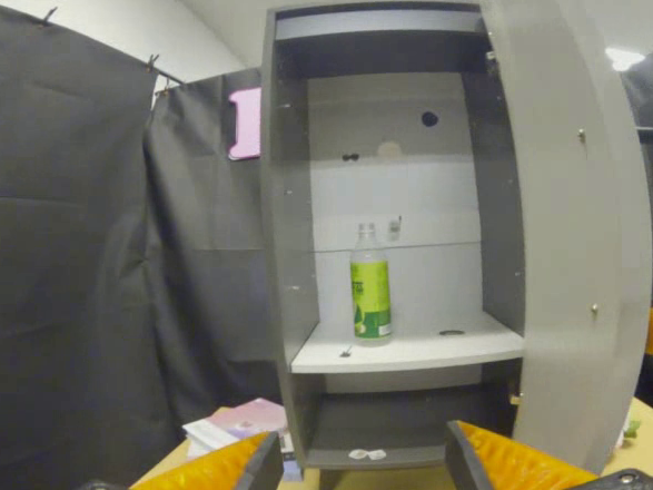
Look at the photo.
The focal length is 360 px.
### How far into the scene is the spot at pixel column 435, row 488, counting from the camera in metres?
About 0.495 m.

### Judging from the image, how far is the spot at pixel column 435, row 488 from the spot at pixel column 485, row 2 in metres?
Straight line: 0.990 m.

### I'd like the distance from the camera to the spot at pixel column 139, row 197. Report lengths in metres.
About 1.213 m from the camera.

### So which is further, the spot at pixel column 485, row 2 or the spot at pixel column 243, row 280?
My answer is the spot at pixel column 243, row 280.

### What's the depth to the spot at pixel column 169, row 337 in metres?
About 1.167 m from the camera.

